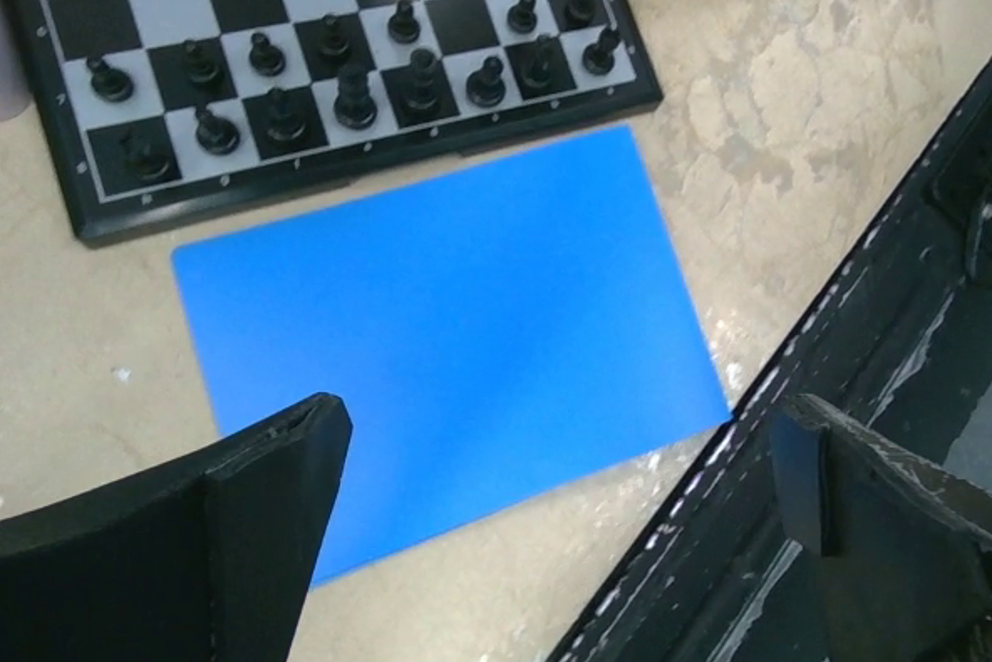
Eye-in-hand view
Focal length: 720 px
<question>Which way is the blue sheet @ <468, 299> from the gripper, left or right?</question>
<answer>left</answer>
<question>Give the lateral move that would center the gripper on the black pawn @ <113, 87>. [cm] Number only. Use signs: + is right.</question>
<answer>-20.2</answer>
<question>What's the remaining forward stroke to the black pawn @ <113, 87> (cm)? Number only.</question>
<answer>18.7</answer>
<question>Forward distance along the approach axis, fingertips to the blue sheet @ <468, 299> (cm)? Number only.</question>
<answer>14.6</answer>
